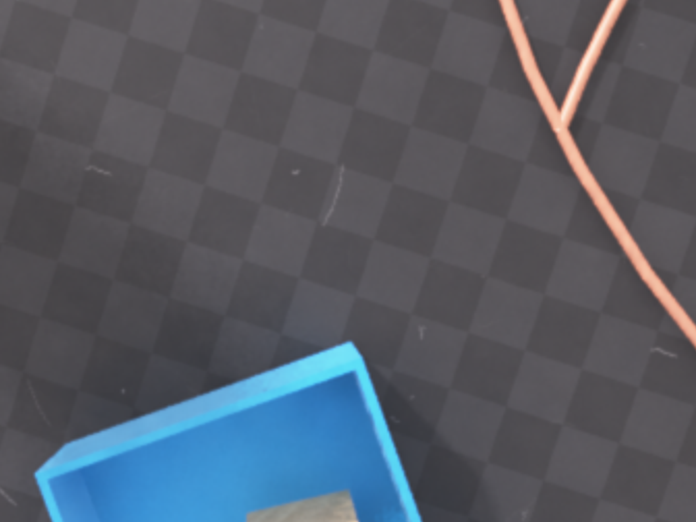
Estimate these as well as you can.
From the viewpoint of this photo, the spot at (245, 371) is 24 cm away.
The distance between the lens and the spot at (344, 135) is 24 cm.
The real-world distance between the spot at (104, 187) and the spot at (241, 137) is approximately 4 cm.
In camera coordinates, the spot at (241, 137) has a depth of 23 cm.
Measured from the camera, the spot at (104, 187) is 23 cm away.
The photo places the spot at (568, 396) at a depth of 24 cm.
